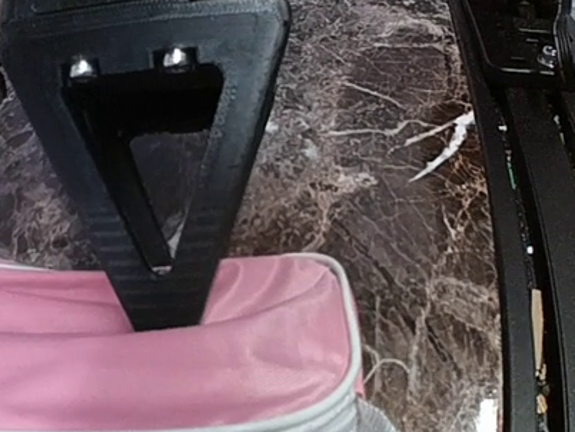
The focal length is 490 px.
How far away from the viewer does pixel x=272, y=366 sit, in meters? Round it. about 0.10 meters
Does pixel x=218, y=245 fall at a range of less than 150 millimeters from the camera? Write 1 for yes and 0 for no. 1
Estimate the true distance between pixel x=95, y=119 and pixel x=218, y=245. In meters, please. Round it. about 0.04 meters
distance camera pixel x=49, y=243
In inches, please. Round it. about 7 inches
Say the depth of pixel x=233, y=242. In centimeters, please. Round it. about 18 centimeters
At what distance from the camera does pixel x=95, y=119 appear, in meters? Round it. about 0.11 meters
